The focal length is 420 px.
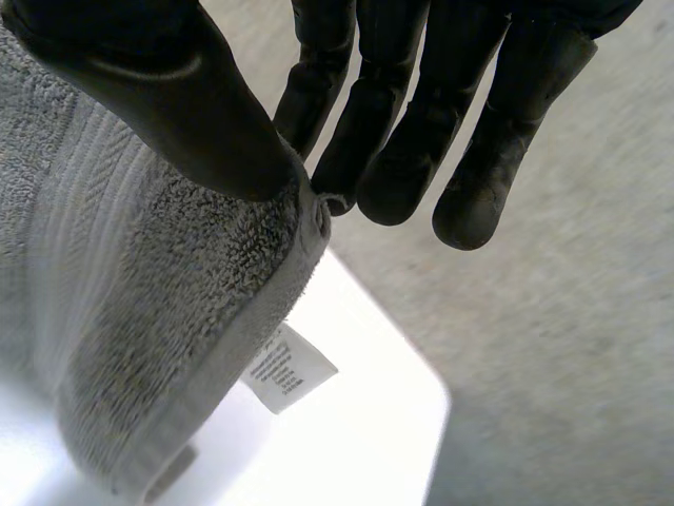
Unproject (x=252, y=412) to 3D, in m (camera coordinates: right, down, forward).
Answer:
(-0.091, 0.184, 0.466)

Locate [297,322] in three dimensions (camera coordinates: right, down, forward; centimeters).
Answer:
(-5.2, 10.6, 60.8)

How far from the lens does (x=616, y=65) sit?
21.43 inches

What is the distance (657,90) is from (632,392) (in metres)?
0.459

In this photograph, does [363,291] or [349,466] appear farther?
[363,291]

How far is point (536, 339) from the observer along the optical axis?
70.8cm

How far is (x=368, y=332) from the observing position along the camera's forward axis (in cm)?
71.7

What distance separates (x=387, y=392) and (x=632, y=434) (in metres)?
0.420

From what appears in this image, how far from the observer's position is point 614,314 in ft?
2.094

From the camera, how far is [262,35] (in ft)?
2.537

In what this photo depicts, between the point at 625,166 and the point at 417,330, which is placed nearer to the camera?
the point at 625,166

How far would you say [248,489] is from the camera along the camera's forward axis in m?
0.412

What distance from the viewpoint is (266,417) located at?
475 millimetres

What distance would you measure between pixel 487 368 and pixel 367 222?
13.77 inches

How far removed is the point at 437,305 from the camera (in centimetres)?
77.2

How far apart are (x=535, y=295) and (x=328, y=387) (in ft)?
1.243
